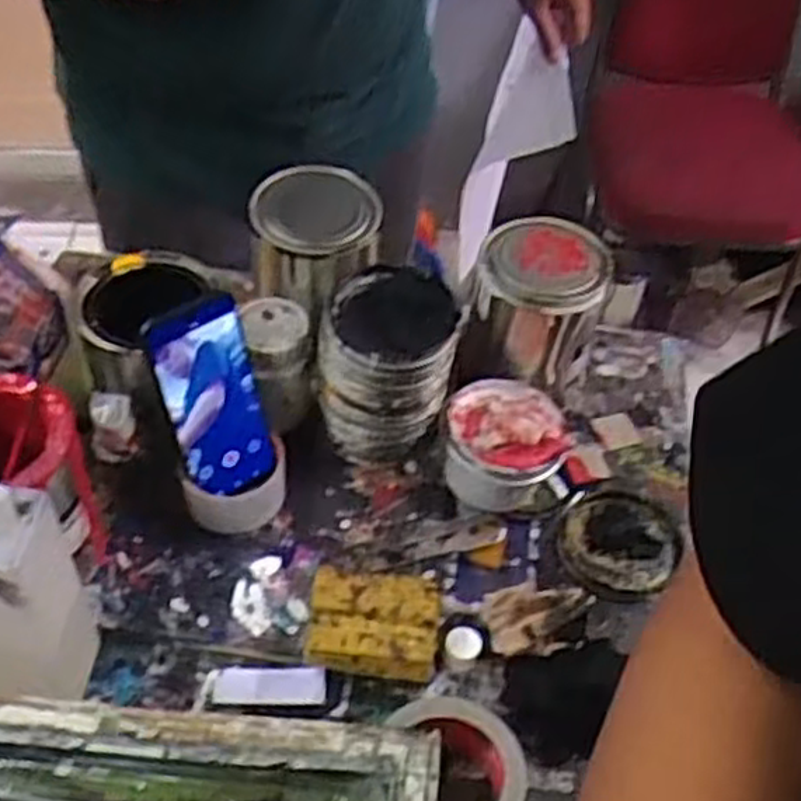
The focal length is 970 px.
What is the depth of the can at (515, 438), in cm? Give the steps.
Opposite edges: (507, 380), (507, 514)
Physical span across the view ≈ 11.1 cm
Span in pixels = 514 − 380 = 134 px
Depth = focal length × physical span / span in pixels = 970 × 11.1 / 134 = 80.4 cm
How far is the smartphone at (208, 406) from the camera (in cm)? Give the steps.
Opposite edges: (182, 307), (244, 492)
Physical span across the view ≈ 14.5 cm
Span in pixels = √((244 − 182)² + (492 − 307)²) = 195 px
Depth = focal length × physical span / span in pixels = 970 × 14.5 / 195 = 72.1 cm
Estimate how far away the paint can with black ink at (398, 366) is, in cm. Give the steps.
Opposite edges: (387, 265), (387, 464)
Physical span across the view ≈ 15.9 cm
Span in pixels = 464 − 265 = 199 px
Depth = focal length × physical span / span in pixels = 970 × 15.9 / 199 = 77.5 cm
